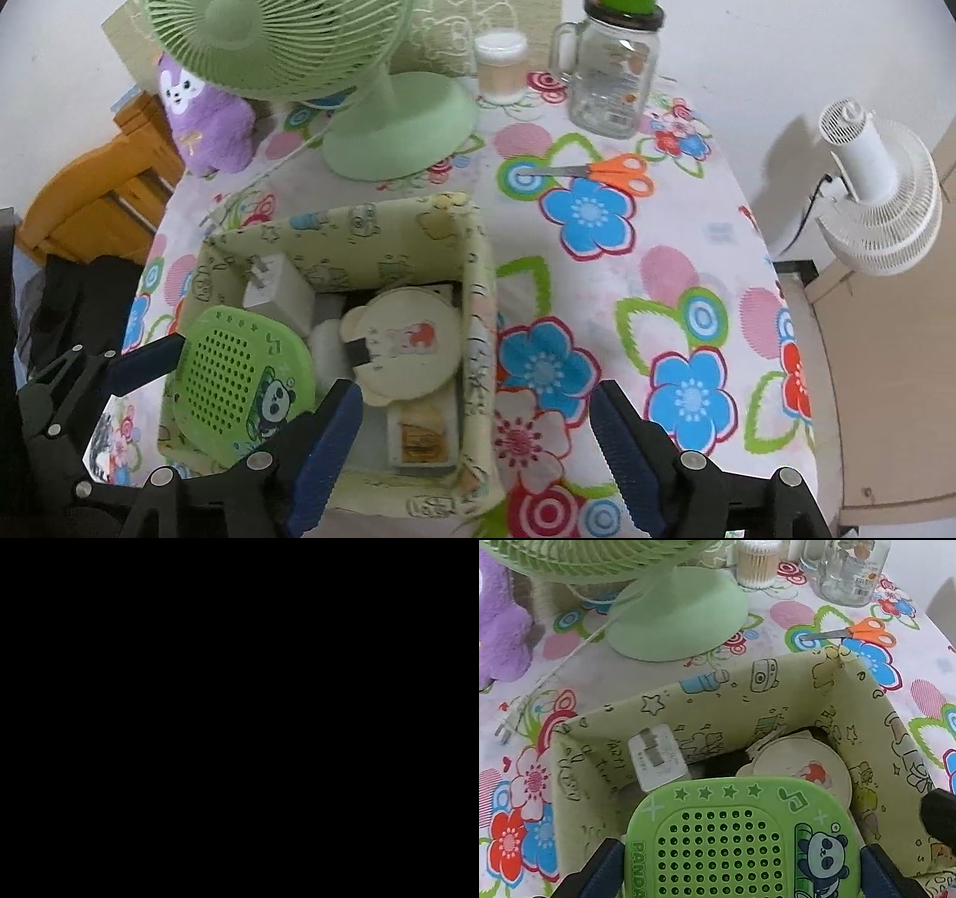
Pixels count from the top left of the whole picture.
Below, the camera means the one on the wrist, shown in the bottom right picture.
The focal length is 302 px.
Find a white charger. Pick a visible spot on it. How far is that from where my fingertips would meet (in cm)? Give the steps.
Where the fingertips would meet: pixel (739, 838), depth ≈ 13.1 cm
White charger: pixel (659, 755), depth ≈ 16.1 cm
Ahead = object depth − fingertip depth = 16.1 − 13.1 = 3.0 cm
Right of the fingertips ≈ -4.4 cm
Down from the fingertips ≈ -3.7 cm
Straight-line distance = √(ahead² + right² + down²) = √(3.0² + (-4.4)² + (-3.7)²) = 6.5 cm
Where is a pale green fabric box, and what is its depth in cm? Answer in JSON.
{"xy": [718, 692], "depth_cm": 16.9}
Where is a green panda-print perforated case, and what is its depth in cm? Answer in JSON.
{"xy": [742, 869], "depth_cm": 10.5}
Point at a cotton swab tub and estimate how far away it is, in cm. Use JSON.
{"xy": [757, 559], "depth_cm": 31.5}
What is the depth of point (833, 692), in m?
0.199
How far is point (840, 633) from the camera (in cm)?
32.1
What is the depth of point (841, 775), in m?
0.206
